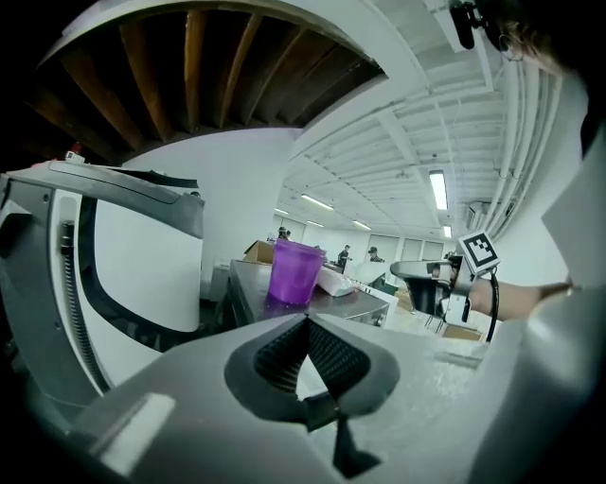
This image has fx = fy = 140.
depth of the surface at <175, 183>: 36.1 centimeters.
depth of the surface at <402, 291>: 416.3 centimeters.
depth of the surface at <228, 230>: 147.4 centimeters.
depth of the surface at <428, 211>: 279.0 centimeters.
